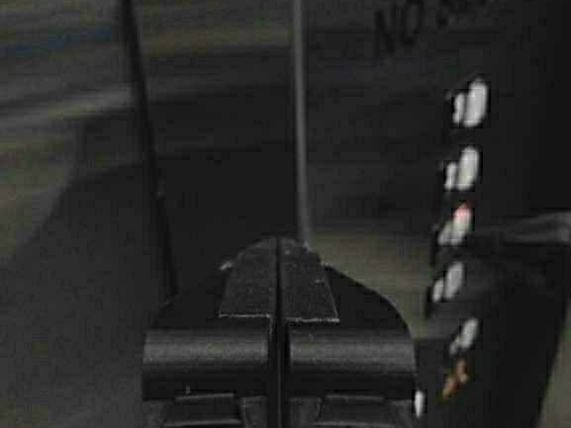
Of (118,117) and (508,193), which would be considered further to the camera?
(508,193)

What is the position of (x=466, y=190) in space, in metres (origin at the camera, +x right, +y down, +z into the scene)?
(0.106, -0.014, 0.385)

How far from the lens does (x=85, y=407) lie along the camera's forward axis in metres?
0.34

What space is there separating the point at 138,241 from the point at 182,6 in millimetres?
120

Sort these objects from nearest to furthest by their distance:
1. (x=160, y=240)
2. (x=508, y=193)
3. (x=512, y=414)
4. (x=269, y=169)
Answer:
(x=269, y=169)
(x=160, y=240)
(x=508, y=193)
(x=512, y=414)

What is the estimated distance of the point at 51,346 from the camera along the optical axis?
30.4 centimetres

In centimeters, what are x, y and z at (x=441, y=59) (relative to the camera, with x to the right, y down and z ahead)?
(7.1, -7.1, 30.2)

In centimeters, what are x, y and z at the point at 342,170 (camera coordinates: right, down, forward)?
(2.3, -1.7, 26.0)

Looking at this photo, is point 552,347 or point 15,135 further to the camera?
point 552,347

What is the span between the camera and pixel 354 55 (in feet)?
0.78

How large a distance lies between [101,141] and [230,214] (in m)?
0.06

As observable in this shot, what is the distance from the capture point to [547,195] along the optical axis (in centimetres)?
52.3

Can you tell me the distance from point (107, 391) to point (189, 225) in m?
0.11

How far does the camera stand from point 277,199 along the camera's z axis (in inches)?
9.88

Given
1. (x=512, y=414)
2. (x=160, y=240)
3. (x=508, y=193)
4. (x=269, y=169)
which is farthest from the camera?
(x=512, y=414)

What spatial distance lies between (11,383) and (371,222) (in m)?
0.18

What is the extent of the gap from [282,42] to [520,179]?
1.021 ft

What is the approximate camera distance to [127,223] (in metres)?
0.30

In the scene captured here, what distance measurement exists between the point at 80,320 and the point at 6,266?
54 mm

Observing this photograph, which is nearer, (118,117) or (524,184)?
(118,117)

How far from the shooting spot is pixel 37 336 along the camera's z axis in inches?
11.64

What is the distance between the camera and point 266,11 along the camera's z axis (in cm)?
21.3

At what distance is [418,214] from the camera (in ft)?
1.11
